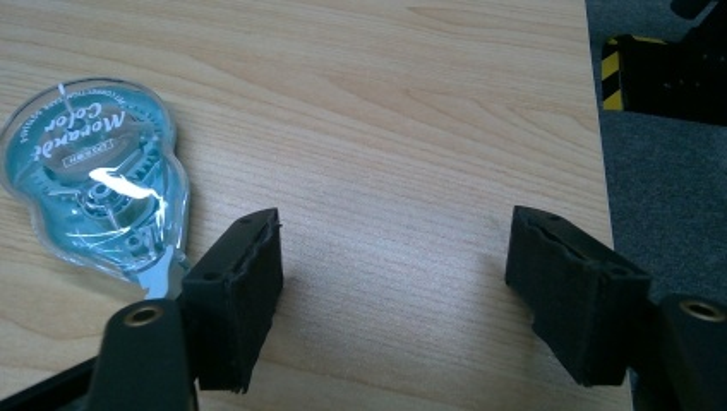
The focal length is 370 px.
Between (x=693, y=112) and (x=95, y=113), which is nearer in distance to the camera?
(x=95, y=113)

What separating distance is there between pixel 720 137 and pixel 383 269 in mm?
1317

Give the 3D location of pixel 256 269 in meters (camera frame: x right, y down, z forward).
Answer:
(-0.021, 0.013, 0.074)

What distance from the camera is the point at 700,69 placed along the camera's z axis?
1094 mm

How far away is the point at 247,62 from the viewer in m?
0.155

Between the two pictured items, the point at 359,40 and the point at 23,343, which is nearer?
the point at 23,343

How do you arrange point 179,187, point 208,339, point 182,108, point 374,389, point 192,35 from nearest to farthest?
point 208,339
point 374,389
point 179,187
point 182,108
point 192,35

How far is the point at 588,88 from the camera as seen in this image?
0.486 feet

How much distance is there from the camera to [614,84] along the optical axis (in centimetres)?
108.1

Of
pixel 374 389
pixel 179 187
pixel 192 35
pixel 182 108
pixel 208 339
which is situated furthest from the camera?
pixel 192 35

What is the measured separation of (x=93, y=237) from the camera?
4.15 inches

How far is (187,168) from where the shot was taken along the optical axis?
0.420 ft

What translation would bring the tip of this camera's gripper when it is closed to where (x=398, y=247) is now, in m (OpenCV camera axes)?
(0.002, 0.006, 0.002)

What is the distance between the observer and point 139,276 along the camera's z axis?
0.102m

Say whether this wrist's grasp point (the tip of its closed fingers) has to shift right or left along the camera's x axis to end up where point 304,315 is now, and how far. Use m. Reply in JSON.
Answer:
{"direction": "left", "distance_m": 0.025}

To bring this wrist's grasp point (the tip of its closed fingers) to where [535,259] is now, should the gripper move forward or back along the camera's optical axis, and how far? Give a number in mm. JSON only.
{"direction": "back", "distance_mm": 33}

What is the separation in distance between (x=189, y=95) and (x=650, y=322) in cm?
15.6

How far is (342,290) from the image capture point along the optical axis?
0.107m

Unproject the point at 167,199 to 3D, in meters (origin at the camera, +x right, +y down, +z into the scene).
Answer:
(-0.060, -0.002, 0.115)

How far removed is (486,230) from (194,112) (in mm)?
114

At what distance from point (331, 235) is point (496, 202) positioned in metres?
0.055

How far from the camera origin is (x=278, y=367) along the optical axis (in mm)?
97

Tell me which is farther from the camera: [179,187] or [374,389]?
[179,187]

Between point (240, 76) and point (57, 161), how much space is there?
0.070 meters

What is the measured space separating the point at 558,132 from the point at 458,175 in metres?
0.044

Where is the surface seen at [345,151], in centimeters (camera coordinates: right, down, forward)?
(-0.6, -1.9, 13.2)

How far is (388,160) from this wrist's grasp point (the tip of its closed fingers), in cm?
2.8
